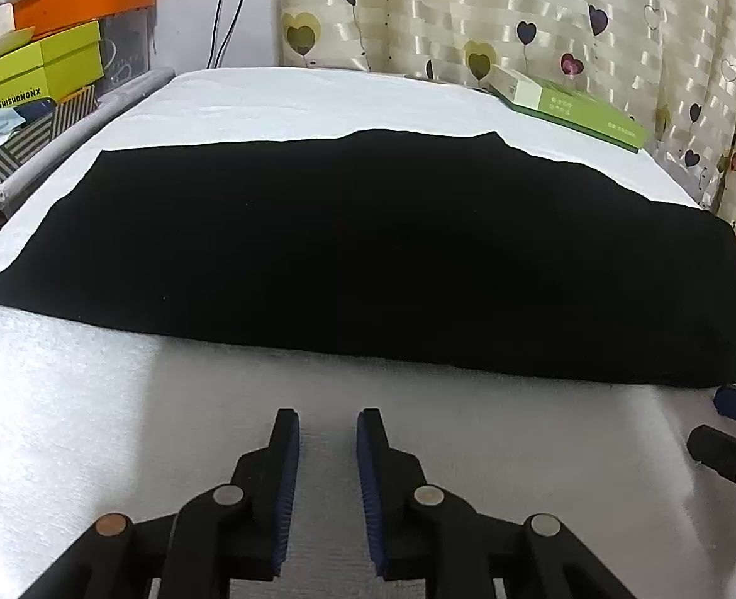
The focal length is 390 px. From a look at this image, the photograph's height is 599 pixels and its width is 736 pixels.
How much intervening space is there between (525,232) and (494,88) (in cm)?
45.3

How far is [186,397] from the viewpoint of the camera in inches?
4.91

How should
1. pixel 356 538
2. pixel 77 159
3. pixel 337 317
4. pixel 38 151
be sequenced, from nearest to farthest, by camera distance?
pixel 356 538
pixel 337 317
pixel 77 159
pixel 38 151

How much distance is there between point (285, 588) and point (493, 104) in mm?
560

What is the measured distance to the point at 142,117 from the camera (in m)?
0.32

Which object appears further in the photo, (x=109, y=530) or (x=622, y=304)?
(x=622, y=304)

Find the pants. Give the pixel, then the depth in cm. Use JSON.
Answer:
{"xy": [382, 247], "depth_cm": 18.6}

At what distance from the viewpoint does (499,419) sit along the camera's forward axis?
0.14 m

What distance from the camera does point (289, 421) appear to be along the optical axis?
0.353ft

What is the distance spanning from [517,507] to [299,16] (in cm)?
62.4

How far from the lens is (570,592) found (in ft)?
0.15

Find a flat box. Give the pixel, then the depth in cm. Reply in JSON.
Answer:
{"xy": [571, 108], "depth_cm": 45.2}

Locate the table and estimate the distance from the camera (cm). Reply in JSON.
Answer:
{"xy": [36, 423], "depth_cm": 10.3}

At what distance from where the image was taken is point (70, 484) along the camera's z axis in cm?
9.2

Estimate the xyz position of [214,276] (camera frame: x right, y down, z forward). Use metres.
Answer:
(-0.067, -0.011, 0.162)

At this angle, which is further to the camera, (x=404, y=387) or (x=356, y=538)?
(x=404, y=387)

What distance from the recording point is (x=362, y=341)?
14.8cm

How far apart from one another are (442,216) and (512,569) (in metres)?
0.18

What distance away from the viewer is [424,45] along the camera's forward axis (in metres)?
0.53

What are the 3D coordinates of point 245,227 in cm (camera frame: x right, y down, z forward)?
(-6.2, -3.7, 18.7)
